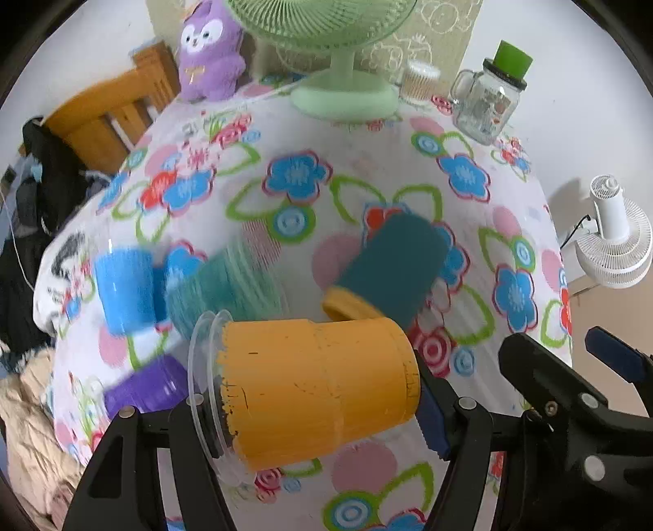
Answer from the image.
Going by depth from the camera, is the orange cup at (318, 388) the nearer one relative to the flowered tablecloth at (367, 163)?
Yes.
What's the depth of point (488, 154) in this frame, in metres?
0.302 m.
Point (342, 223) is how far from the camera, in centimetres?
24.7 cm.
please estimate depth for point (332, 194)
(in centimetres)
25.8 cm.
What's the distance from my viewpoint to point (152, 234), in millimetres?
240 mm.
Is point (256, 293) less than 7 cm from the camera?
No.
